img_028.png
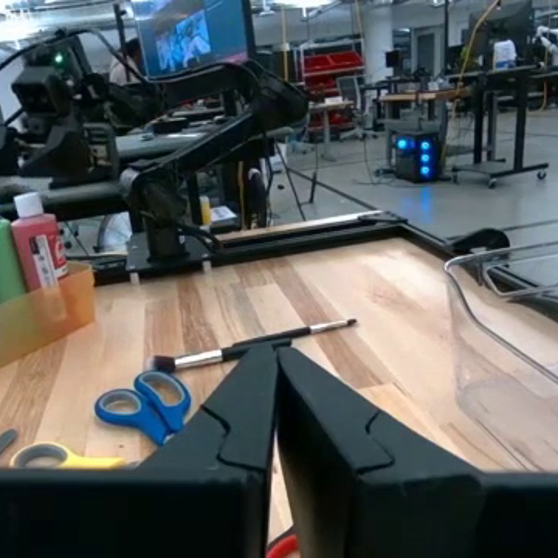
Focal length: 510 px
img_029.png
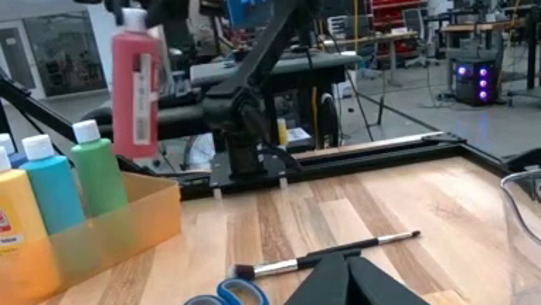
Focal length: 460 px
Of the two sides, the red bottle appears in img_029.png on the left.
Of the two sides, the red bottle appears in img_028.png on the left.
